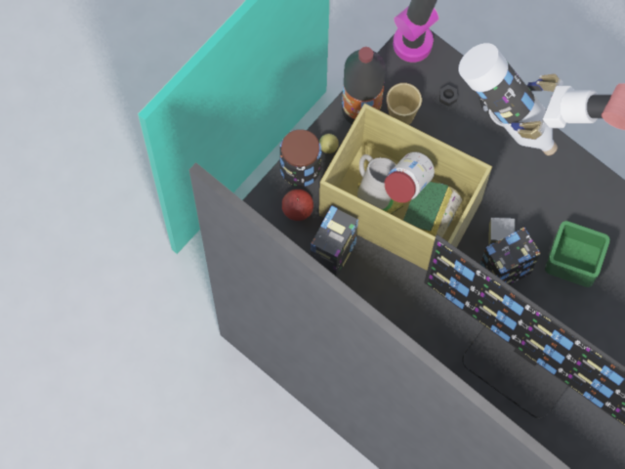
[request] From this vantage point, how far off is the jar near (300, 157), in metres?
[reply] 3.72
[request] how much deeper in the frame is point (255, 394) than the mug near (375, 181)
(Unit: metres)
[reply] 0.95
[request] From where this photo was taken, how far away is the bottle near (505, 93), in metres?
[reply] 3.44
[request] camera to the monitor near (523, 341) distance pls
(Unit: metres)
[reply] 3.58
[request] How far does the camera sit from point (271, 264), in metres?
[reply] 3.53
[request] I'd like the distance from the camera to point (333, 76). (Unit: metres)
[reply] 4.87
